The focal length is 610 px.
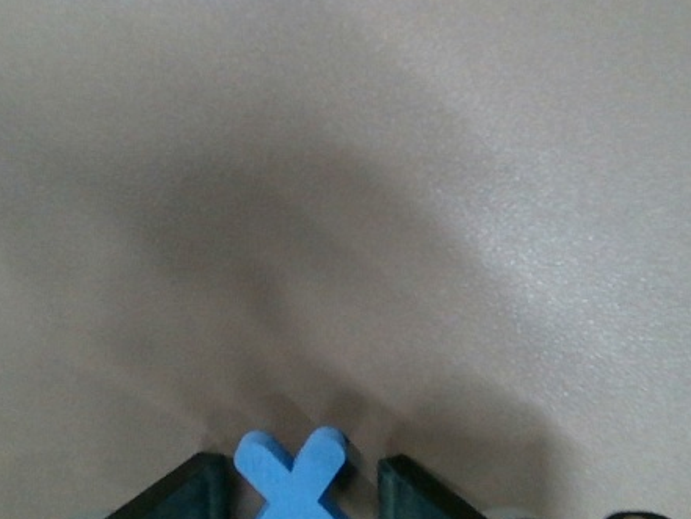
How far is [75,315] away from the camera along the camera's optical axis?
0.467 feet

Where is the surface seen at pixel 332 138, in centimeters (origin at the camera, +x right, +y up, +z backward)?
(-0.3, 2.7, -13.5)

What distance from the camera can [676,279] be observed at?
5.30 inches

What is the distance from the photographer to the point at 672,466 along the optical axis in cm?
13.9

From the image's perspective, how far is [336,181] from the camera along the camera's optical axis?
0.447 ft

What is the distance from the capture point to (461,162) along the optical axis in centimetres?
13.5

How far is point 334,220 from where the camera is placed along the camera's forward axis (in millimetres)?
137

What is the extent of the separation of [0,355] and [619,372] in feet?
0.474

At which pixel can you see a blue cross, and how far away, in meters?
(295, 494), 0.138 meters

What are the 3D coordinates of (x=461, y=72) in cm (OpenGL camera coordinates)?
(2.6, 4.1, -13.2)

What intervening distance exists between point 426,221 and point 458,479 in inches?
2.37

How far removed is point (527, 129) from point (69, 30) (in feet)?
0.346

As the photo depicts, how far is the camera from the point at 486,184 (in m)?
0.135

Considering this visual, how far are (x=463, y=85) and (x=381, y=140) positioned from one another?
0.022 meters

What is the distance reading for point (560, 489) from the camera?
141 millimetres
